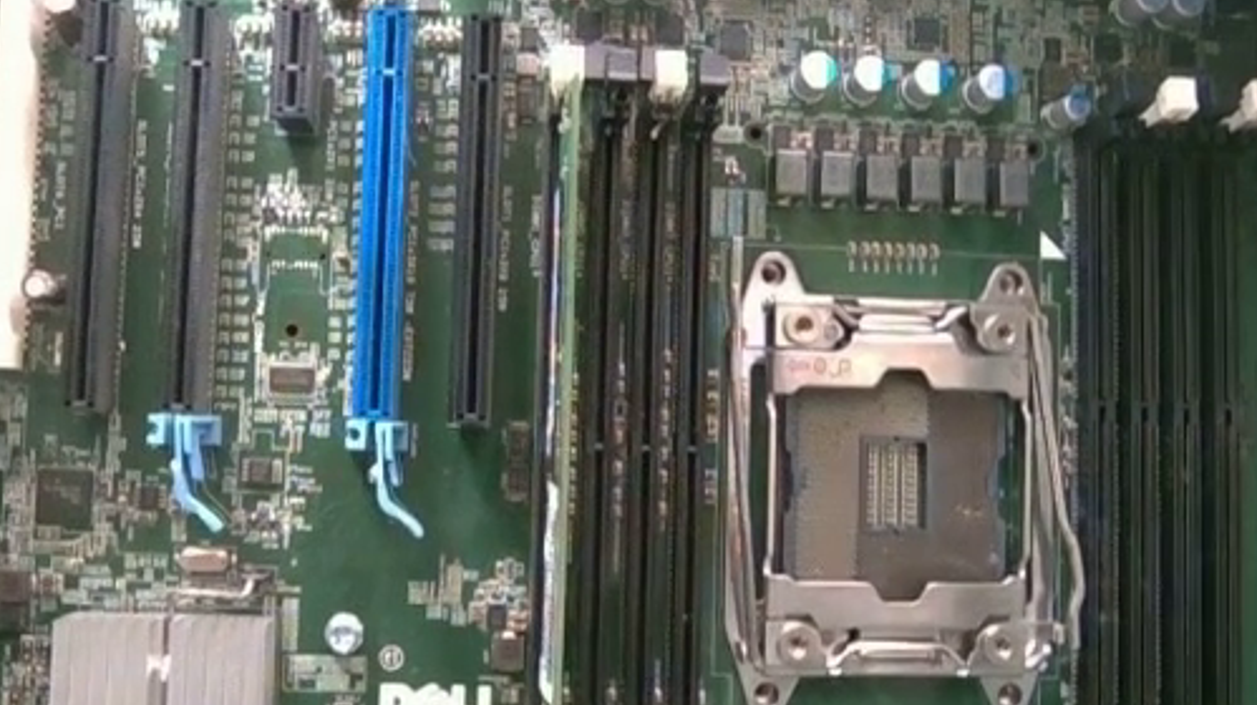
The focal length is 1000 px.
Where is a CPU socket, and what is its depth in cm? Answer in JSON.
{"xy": [892, 504], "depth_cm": 22.3}
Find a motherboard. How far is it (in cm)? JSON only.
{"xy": [469, 283], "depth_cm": 21.8}
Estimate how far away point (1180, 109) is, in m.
0.216
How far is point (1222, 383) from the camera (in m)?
0.228
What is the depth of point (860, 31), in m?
0.231
